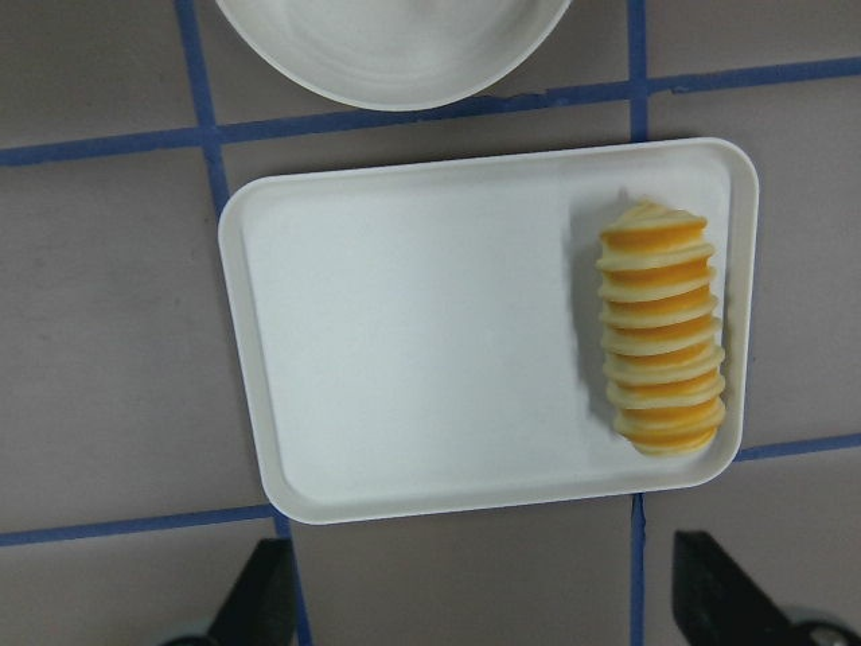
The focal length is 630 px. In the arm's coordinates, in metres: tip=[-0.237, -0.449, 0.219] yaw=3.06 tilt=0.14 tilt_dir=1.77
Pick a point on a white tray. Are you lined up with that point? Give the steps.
White tray: at (413, 303)
Where the gripper would land: (438, 327)
Error right in the picture ≈ -0.014 m
Error up in the picture ≈ 0.016 m
Picture right, in the arm's axes = (cos(yaw), sin(yaw)) = (cos(3.06), sin(3.06)) = (-0.997, 0.082)
Picture up, in the arm's axes = (-sin(yaw), cos(yaw)) = (-0.082, -0.997)
Move = error right × picture right + error up × picture up = -0.014 × (-0.997, 0.082) + 0.016 × (-0.082, -0.997) = (0.013, -0.017) m
New position = tip + move = (-0.237, -0.449) + (0.013, -0.017) = (-0.224, -0.466) m
Length of the move = √(0.013² + (-0.017)²) = 0.021 m
Lined up (within 0.02 m)? 0.021 ≥ 0.02, so no
